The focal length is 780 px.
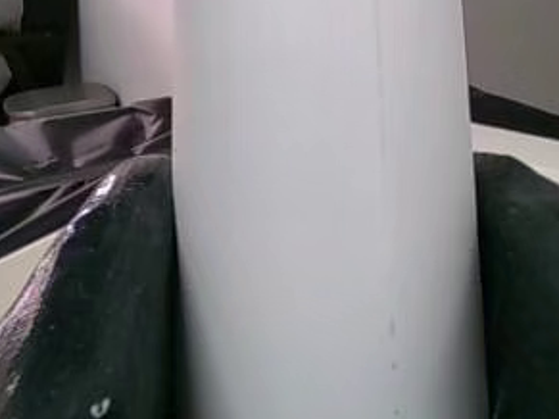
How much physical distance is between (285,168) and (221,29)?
1.6cm

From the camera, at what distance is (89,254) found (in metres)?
0.072

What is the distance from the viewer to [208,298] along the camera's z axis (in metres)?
0.076

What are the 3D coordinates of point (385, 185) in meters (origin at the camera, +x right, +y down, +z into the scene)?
(0.010, -0.002, 0.074)

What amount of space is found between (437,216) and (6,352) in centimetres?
4.1

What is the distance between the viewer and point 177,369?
0.078 metres

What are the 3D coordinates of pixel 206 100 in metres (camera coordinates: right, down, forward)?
(-0.008, -0.011, 0.079)

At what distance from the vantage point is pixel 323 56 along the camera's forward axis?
0.074 meters

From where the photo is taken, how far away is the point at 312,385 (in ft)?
0.236

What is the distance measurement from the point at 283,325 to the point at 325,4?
31mm

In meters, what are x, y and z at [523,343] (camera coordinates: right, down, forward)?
(0.022, 0.012, 0.072)

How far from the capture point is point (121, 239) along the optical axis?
0.073 meters

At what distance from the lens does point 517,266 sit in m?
0.073

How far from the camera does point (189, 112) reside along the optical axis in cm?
8.2

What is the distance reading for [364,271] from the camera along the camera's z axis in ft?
0.238

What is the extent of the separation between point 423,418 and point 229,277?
0.071 feet

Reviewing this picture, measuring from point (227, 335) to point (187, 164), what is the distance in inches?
0.72

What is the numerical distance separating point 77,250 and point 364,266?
0.026 m
